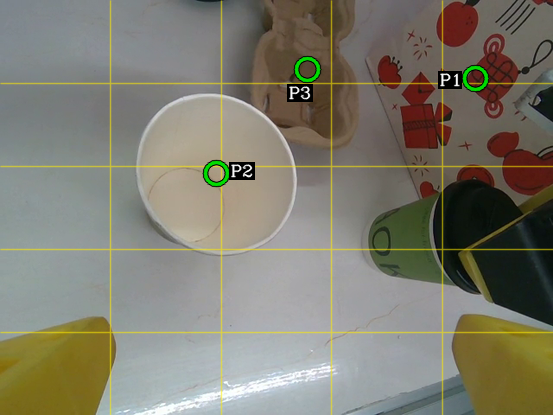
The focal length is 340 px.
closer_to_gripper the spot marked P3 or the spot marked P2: The spot marked P2.
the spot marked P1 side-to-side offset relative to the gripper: 17 cm right.
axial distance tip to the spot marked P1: 24 cm.
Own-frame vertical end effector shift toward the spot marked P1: Up.
